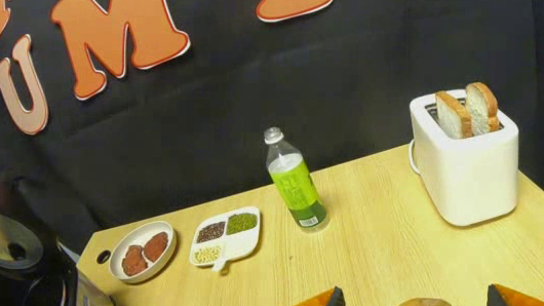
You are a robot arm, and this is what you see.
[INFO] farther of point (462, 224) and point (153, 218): point (153, 218)
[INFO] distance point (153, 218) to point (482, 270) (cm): 83
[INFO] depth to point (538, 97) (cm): 64
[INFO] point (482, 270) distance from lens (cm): 33
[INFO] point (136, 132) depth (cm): 79
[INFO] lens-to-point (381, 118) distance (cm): 74
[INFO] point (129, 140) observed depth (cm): 80
